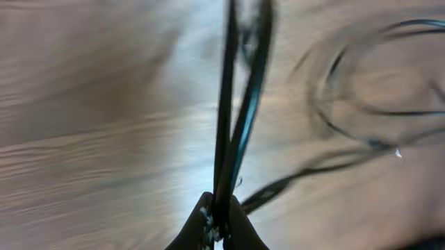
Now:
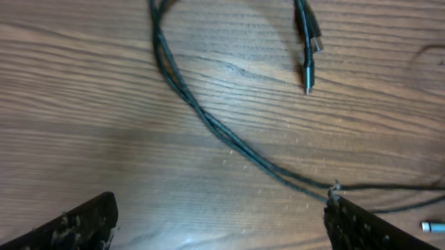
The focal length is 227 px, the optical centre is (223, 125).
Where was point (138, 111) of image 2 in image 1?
[165, 157]
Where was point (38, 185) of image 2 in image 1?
[122, 216]
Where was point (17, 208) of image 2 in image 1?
[116, 231]
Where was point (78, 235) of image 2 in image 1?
on the gripper
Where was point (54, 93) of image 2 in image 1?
[110, 164]
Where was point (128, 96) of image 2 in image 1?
[155, 151]
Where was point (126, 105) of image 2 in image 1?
[157, 156]
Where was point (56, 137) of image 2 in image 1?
[122, 188]
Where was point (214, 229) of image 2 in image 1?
hidden
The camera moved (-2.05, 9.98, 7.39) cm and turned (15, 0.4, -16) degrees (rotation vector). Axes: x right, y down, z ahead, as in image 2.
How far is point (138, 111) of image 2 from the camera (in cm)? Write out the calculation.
Match in image 1: (165, 157)
Lens distortion: small
Corrected for the turn = (165, 157) rotated by (-15, -0.4, 16) degrees = (144, 201)
Parallax in y = 201 - 111 = 90 px
Pixels from centre = 201 - 125 = 76 px
Depth = (focal length * move down - pixels from centre * move ahead) / parallax = (227 * 9.98 - 76 * 7.39) / 90 = (2265.46 - 561.64) / 90 = 1703.82 / 90 = 18.9 cm
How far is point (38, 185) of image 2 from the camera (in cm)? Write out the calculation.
Match in image 1: (122, 216)
Lens distortion: small
Corrected for the turn = (122, 216) rotated by (-15, -0.4, 16) degrees = (73, 256)
Parallax in y = 256 - 185 = 71 px
Pixels from centre = 256 - 125 = 131 px
Depth = (focal length * move down - pixels from centre * move ahead) / parallax = (227 * 9.98 - 131 * 7.39) / 71 = (2265.46 - 968.09) / 71 = 1297.37 / 71 = 18.3 cm
